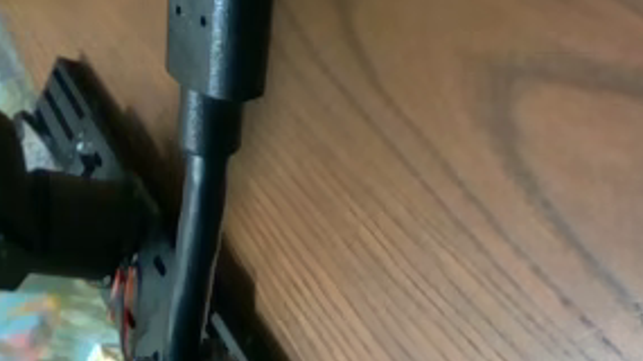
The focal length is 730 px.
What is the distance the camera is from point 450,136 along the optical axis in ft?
1.060

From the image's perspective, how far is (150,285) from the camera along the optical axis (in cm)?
40.0

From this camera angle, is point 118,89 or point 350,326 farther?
point 118,89

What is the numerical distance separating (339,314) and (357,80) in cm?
11.2

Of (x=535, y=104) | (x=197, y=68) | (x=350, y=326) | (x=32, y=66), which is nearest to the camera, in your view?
(x=197, y=68)

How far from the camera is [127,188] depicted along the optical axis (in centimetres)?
43.5

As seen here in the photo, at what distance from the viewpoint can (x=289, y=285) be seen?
0.373 m

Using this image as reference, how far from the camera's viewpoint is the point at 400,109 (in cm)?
34.3

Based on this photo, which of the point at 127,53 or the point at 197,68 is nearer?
the point at 197,68

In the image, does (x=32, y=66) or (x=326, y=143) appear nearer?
(x=326, y=143)

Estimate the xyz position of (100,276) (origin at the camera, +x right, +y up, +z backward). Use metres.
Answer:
(-0.129, -0.057, -0.415)

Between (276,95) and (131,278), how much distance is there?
133 mm

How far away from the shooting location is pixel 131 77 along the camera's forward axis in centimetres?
51.7

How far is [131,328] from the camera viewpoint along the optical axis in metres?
0.397

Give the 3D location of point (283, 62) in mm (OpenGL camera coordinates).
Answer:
(-22, 65, -404)

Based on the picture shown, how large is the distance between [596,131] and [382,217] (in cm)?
9.7

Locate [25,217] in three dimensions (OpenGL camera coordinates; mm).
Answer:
(-154, -20, -364)

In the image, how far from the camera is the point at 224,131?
0.277 feet

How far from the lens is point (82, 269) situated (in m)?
0.404

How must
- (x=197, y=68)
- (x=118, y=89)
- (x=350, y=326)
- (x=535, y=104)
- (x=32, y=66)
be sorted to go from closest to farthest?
1. (x=197, y=68)
2. (x=535, y=104)
3. (x=350, y=326)
4. (x=118, y=89)
5. (x=32, y=66)

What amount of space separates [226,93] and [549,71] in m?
0.239

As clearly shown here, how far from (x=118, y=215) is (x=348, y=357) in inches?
6.31

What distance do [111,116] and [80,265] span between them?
0.493ft
